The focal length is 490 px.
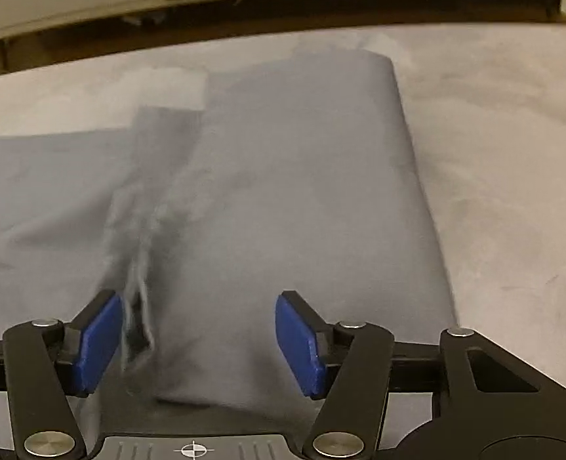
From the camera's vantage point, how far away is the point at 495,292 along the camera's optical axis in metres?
0.22

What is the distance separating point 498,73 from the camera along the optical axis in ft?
1.10

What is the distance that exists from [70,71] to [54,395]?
42.4 cm

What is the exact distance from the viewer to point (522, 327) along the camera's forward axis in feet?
0.68

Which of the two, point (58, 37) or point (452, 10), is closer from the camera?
point (452, 10)

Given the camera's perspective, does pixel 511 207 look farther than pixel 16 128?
No

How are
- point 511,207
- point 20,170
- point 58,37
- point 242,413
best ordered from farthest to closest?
point 58,37, point 20,170, point 511,207, point 242,413

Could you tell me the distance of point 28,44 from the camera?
5.084ft

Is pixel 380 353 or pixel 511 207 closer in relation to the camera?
pixel 380 353

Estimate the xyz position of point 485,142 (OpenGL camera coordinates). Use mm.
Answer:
(129, 52, -288)

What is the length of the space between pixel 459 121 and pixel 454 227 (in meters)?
0.09

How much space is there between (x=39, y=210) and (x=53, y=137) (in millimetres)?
85

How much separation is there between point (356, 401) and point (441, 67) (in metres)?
0.33

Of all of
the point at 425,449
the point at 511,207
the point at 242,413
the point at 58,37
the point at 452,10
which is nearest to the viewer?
the point at 425,449

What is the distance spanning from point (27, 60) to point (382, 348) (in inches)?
70.17

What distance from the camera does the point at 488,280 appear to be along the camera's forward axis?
0.737 feet

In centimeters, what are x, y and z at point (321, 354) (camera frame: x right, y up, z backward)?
(0.8, -2.5, -9.8)

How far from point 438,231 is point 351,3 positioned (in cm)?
131.3

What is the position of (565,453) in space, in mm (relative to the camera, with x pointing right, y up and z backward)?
(43, -33, -58)

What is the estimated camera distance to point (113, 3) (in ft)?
4.18

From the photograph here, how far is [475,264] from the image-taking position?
23.2 centimetres

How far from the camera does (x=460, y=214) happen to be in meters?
0.25

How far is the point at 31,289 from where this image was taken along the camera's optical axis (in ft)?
0.79
